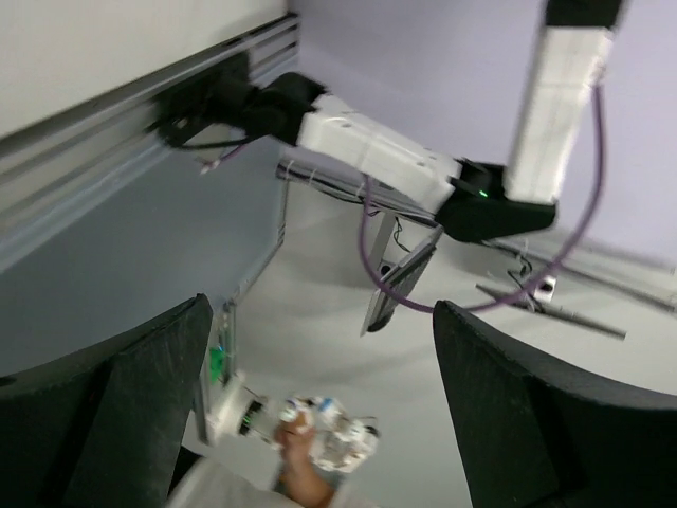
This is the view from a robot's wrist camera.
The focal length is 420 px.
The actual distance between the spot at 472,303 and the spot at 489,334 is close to 108.1 cm.
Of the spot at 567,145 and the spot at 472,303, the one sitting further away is the spot at 472,303.
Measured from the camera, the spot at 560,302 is 103.2 cm away.
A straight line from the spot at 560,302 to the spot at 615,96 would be 52.9 cm long.
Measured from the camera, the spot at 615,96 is 67.6 cm away.
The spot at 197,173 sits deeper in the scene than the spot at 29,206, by 23.7 cm.
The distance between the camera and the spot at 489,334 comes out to 10.6 cm.
